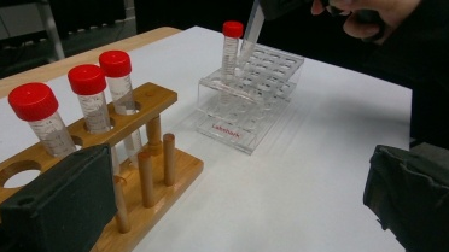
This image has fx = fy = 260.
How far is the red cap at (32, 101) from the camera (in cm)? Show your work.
True size ≈ 2.1 cm
Edges: (24, 85), (42, 119)
Apparent size = sqrt((42 - 24)^2 + (119 - 85)^2) = 38 px
Distance from the camera = focal length * true size / apparent size = 260 * 2.1 / 38 = 14.4 cm
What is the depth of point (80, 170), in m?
0.068
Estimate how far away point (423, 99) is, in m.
1.008
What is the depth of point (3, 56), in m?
1.748
